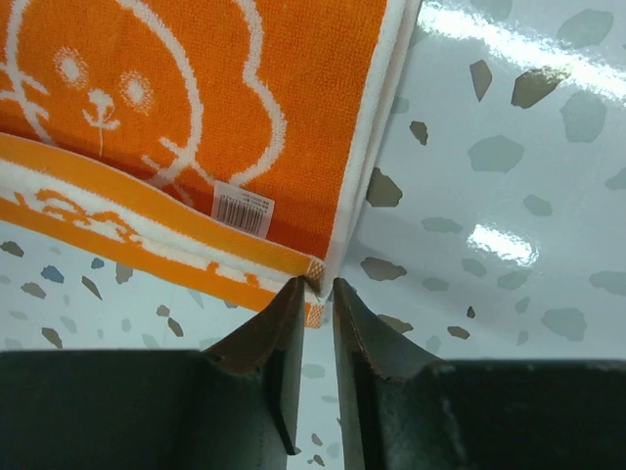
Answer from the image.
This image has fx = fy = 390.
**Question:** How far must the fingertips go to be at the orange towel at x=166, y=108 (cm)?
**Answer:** 10.4 cm.

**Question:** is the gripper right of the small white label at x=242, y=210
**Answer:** Yes.

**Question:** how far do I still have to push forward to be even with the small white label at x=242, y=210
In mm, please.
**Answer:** 45 mm.

